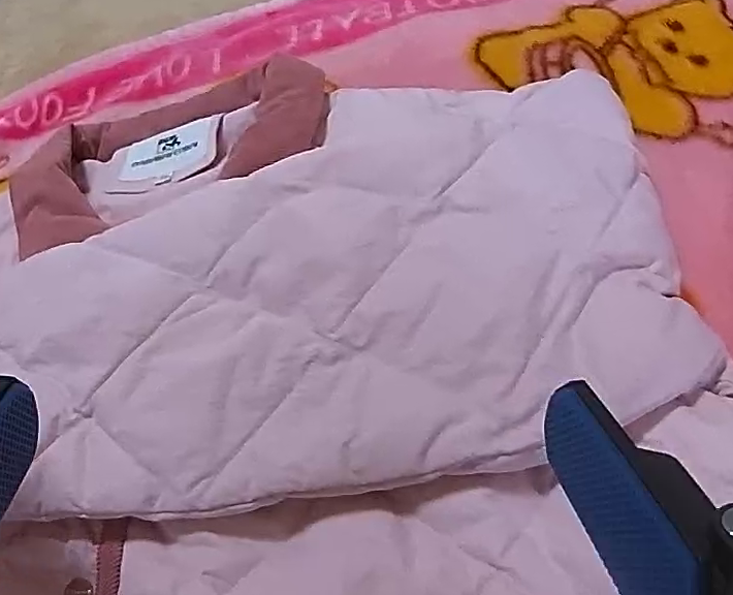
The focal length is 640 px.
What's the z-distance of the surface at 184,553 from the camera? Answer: 229 millimeters
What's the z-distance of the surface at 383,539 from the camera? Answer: 213 millimeters
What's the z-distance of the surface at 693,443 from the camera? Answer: 193 millimeters
